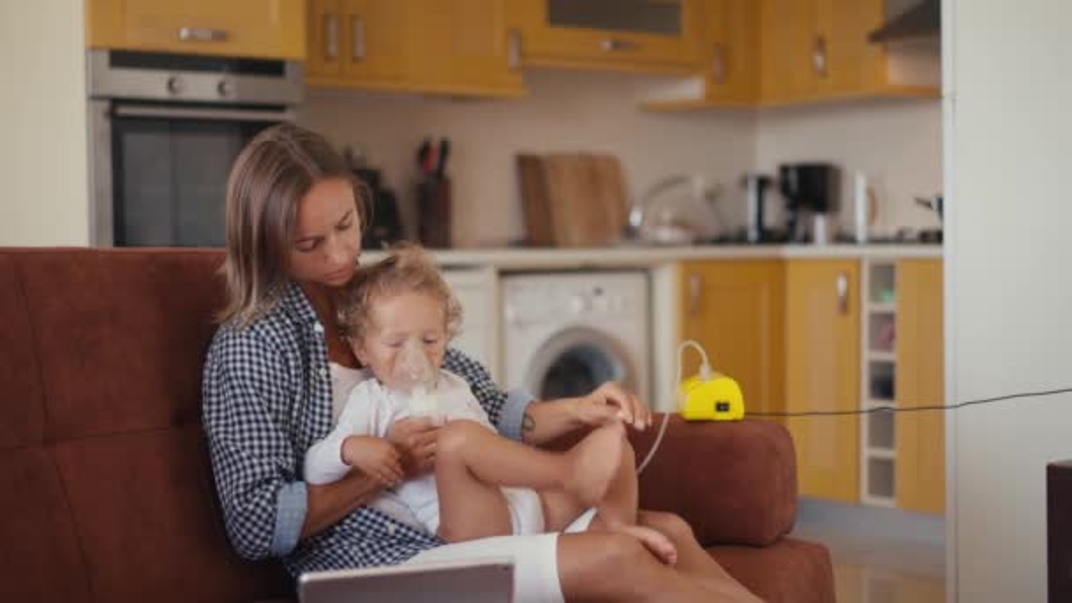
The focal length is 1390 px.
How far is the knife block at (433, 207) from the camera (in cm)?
460.2
